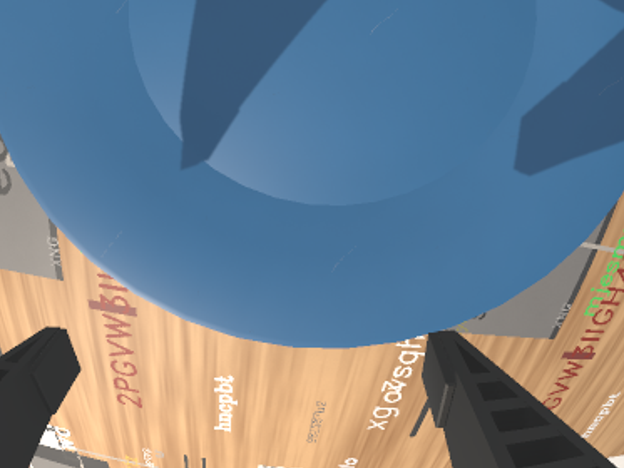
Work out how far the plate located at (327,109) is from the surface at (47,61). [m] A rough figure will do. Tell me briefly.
Approximately 0.09m.
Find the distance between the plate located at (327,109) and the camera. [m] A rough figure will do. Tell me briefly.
Close to 0.13m.
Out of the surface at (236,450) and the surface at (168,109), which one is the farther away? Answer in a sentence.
The surface at (236,450) is the more distant one.
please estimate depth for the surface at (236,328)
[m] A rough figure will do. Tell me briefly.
Around 0.15m.
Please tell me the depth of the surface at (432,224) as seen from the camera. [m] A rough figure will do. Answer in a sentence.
Its depth is about 0.15m.
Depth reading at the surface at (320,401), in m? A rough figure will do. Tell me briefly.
Maybe 0.20m.
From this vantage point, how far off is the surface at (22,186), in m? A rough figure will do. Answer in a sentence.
It's about 0.15m away.
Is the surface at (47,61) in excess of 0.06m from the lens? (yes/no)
yes
